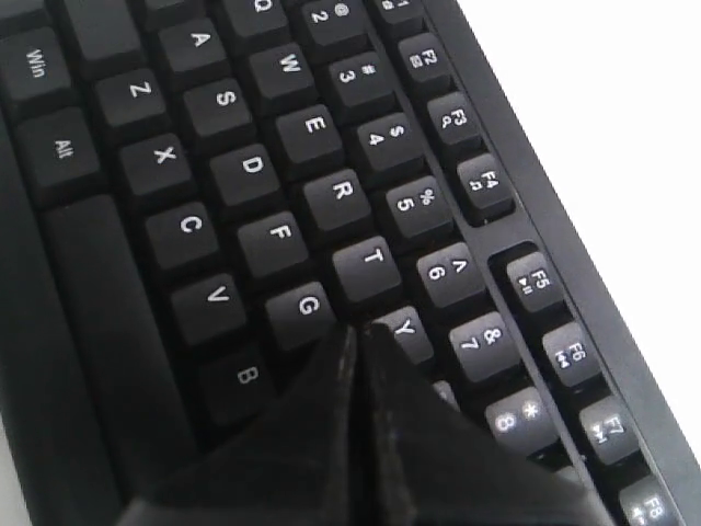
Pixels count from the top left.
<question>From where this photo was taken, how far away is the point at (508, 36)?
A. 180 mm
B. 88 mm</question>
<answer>A. 180 mm</answer>
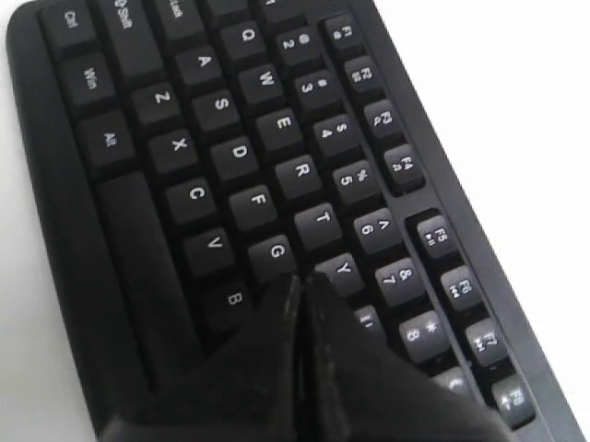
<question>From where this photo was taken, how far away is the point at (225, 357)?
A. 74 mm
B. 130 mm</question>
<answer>A. 74 mm</answer>
